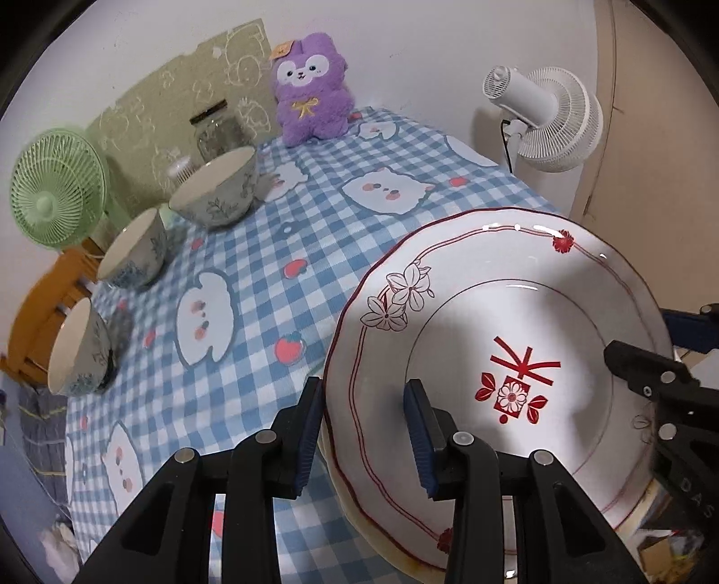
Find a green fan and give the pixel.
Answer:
(50,198)

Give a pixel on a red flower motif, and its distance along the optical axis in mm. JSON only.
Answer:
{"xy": [522, 368], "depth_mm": 125}

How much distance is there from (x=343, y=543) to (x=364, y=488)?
0.07 meters

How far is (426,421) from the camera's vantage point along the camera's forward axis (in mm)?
86

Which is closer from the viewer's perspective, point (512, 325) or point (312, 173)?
point (512, 325)

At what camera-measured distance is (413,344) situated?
13.5 cm

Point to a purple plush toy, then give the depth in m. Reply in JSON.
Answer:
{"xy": [310, 103], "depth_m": 0.347}

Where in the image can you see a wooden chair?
(41,306)

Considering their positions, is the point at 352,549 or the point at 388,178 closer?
the point at 352,549

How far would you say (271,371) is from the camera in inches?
7.39

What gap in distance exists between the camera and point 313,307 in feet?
0.69

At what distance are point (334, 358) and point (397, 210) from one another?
18.3cm

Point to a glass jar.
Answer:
[216, 130]

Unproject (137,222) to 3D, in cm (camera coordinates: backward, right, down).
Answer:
(-28.9, -33.2, -13.5)

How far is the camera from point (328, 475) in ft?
0.47

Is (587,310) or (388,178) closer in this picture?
(587,310)

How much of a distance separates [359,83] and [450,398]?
23.65 inches

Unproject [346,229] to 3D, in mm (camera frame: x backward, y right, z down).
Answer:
(-251, -15, -79)

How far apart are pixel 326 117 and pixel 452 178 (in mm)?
253

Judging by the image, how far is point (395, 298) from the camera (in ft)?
0.44

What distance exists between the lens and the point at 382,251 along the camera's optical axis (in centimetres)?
22.4

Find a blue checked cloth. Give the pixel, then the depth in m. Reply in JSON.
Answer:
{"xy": [270, 252], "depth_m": 0.260}

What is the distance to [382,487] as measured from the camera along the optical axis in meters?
0.09
